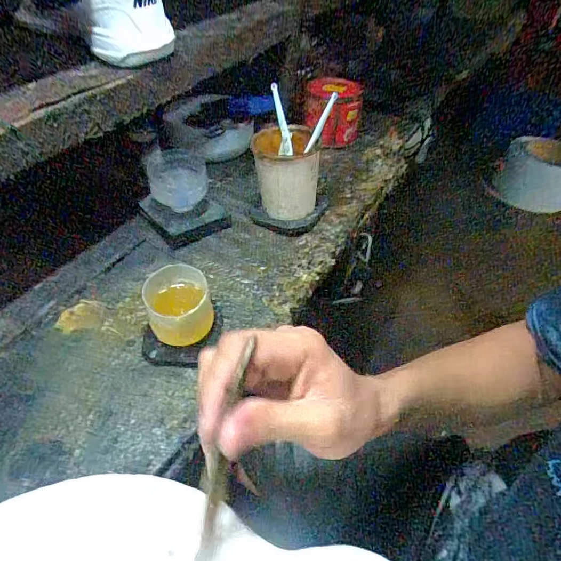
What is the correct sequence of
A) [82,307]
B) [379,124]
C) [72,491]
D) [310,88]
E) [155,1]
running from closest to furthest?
[72,491] < [155,1] < [82,307] < [310,88] < [379,124]

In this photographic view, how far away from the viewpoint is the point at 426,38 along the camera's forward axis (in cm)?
59.8

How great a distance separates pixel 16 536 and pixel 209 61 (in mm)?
605

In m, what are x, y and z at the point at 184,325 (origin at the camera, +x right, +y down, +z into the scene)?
(-0.094, 0.044, 0.392)

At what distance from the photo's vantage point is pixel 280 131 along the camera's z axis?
55.4 centimetres

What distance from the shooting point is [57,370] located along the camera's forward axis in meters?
0.419

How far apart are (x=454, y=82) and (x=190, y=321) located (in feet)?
1.616

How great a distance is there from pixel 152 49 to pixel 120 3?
4.7 cm

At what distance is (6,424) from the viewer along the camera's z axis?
378 millimetres

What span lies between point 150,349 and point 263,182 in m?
0.258

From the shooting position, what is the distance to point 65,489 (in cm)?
21.3

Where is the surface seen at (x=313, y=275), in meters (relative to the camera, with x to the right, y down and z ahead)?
(0.043, -0.006, 0.519)

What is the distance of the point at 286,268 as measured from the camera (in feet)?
1.718

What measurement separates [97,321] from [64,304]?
0.165ft

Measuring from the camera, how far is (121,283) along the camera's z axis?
497mm

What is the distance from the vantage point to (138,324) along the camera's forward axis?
18.14 inches

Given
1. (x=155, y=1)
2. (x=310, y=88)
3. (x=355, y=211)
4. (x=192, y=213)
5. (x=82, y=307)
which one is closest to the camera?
(x=155, y=1)

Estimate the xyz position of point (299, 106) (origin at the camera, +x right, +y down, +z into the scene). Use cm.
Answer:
(3.5, -31.6, 72.7)

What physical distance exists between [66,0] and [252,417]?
1.502ft

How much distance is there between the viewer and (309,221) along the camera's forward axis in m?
0.572

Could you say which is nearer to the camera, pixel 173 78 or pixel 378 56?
pixel 173 78

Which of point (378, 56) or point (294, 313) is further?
point (378, 56)
